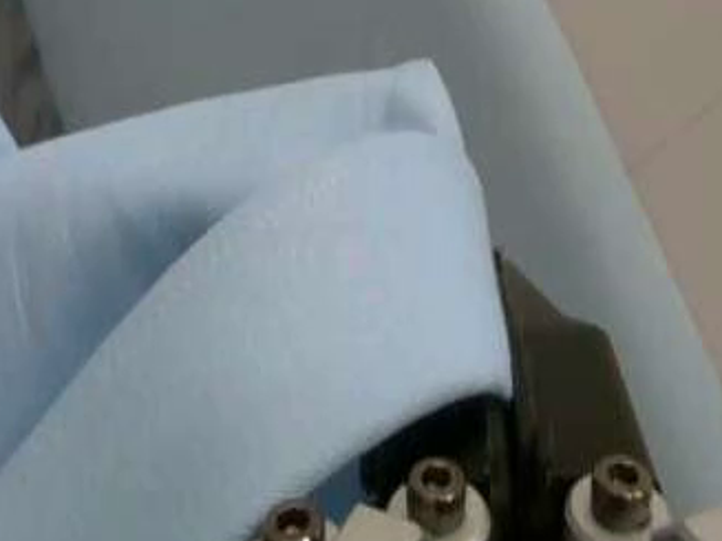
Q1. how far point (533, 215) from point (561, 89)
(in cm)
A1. approx. 7.2 cm

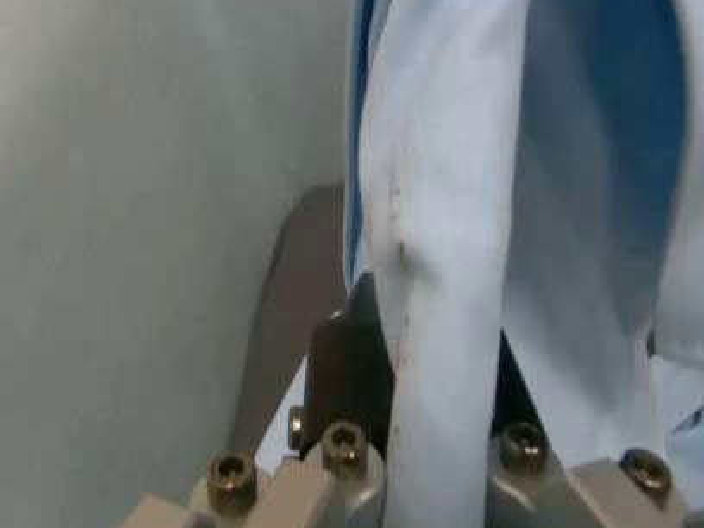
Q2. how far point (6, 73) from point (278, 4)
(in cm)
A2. approx. 28.6 cm

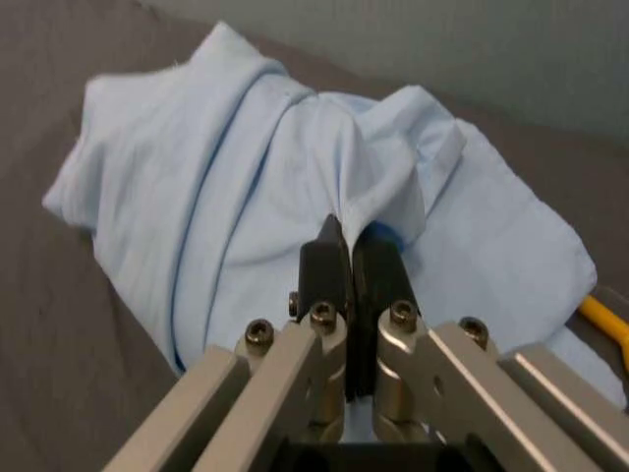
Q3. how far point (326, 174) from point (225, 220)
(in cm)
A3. approx. 5.4 cm

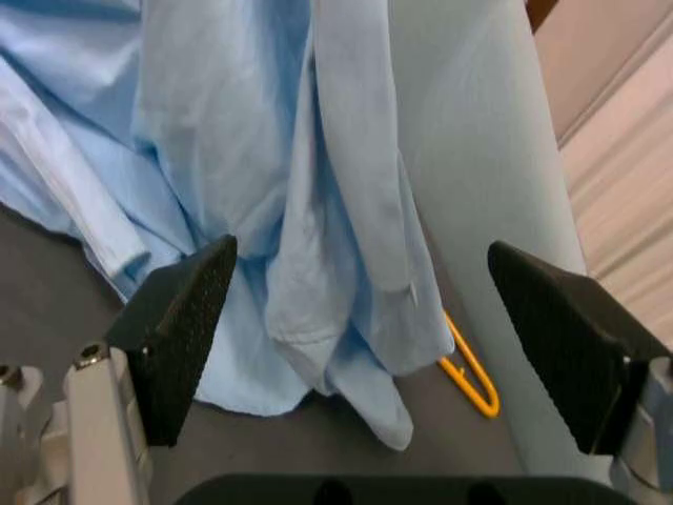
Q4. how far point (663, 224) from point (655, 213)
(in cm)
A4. approx. 3.2 cm

